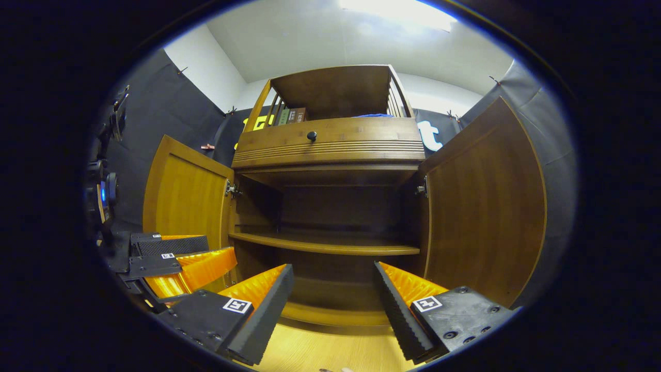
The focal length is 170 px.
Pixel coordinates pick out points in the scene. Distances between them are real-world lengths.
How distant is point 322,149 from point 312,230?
1.487 feet

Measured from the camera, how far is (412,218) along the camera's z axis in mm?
435

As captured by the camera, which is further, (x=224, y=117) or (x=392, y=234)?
(x=224, y=117)

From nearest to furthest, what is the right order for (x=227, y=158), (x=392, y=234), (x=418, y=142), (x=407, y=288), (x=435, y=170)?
(x=407, y=288)
(x=435, y=170)
(x=418, y=142)
(x=392, y=234)
(x=227, y=158)

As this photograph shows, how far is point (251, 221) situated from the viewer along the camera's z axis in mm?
562

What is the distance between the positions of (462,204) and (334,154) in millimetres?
306

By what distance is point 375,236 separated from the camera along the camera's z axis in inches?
25.92

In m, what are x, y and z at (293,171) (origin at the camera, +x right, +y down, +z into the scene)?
(-0.104, -0.056, 0.433)

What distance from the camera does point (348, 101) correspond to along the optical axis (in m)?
0.762

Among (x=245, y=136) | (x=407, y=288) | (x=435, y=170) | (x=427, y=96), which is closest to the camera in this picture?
(x=407, y=288)

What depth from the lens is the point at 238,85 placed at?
151.4cm

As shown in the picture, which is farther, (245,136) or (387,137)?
(245,136)

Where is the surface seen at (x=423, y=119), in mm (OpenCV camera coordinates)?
(674, -589, 983)

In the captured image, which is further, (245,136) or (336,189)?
(336,189)

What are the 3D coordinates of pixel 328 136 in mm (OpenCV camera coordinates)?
(-8, -162, 416)

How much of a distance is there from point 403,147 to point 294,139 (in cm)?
29.2

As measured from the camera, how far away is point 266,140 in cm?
45.4

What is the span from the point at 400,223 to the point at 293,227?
478 mm

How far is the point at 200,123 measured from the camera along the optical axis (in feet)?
2.560

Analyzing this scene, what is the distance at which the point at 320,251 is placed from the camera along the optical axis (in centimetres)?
36.1

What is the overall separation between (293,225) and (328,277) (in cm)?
32.5

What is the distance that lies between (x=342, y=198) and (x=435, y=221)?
0.487m

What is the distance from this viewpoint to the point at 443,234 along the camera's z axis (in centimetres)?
24.0
